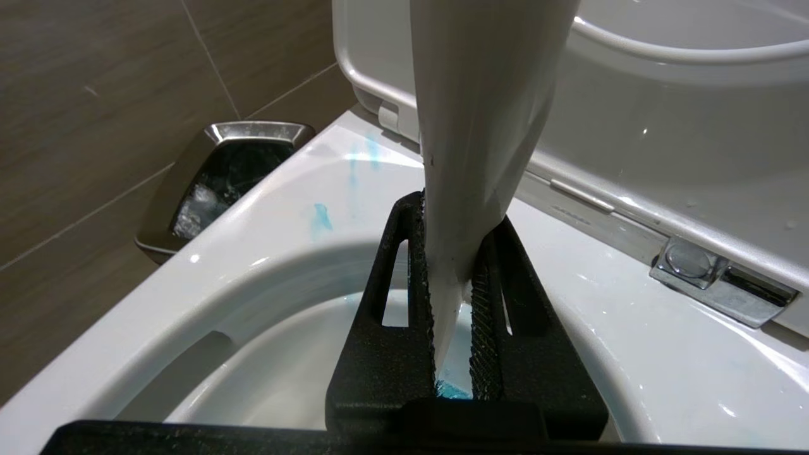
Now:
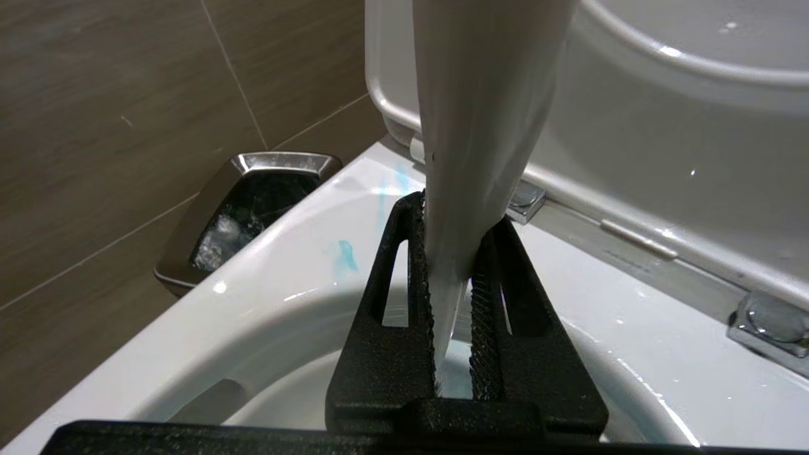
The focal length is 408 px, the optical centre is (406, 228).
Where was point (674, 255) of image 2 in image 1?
[611, 209]
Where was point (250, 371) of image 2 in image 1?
[237, 323]
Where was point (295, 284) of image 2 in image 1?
[275, 244]
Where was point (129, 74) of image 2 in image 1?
[94, 43]
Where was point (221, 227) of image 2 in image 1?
[198, 197]
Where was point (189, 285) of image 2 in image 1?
[170, 253]
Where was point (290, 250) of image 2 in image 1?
[269, 214]
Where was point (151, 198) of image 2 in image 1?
[125, 169]
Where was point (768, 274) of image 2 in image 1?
[680, 221]
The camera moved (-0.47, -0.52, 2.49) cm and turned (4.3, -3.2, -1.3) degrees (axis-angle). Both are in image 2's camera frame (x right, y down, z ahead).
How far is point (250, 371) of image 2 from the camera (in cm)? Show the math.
In image 1: (237, 323)
Lens distortion: small
Without the rotation = (237, 323) rotated by (-4.3, 3.2, 1.3) degrees = (258, 350)
Parallax in y = 350 - 371 = -21 px
Pixels from centre = 350 - 228 = 122 px
Depth = (focal length · move down - pixels from centre · move ahead) / parallax = (408 · (-0.52) - 122 · 2.49) / (-21) = (-212.16 - 303.78) / (-21) = -515.94 / (-21) = 24.6 cm
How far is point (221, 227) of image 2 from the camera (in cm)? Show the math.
In image 1: (198, 197)
Lens distortion: small
Without the rotation = (198, 197) rotated by (-4.3, 3.2, 1.3) degrees = (227, 224)
Parallax in x = 227 - 221 = 6 px, too small to triangulate
Estimated depth ≈ 49.0 cm
